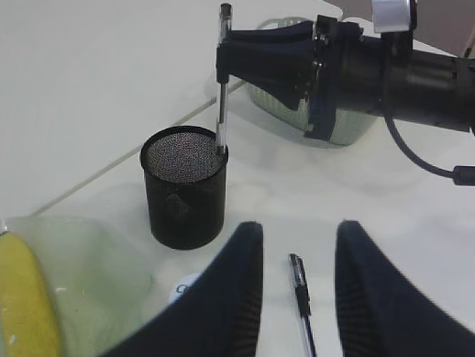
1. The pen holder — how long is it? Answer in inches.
It measures roughly 5.1 inches.
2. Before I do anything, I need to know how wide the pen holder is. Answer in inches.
2.9 inches or so.
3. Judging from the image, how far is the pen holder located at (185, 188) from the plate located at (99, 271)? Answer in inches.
Roughly 4.2 inches.
